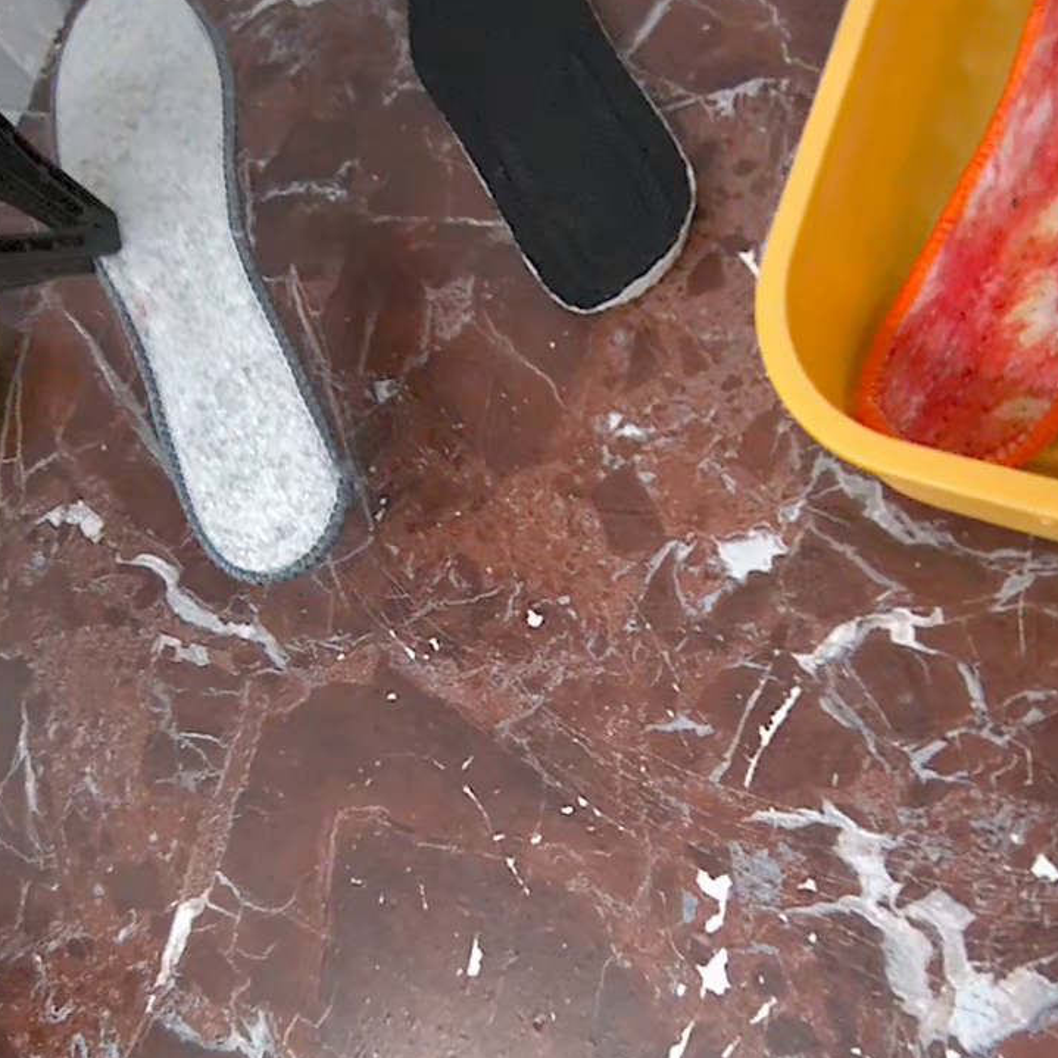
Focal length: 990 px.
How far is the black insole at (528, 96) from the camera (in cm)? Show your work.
Real size ≈ 6.9 cm
Edge pixels: (456, 134), (615, 52)
Apparent size = sqrt((615 - 456)^2 + (134 - 52)^2) = 179 px
Distance from the camera = focal length * real size / apparent size = 990 * 6.9 / 179 = 38.2 cm
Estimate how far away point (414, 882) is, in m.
0.361
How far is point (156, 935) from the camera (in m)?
0.420
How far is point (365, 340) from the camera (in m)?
0.429
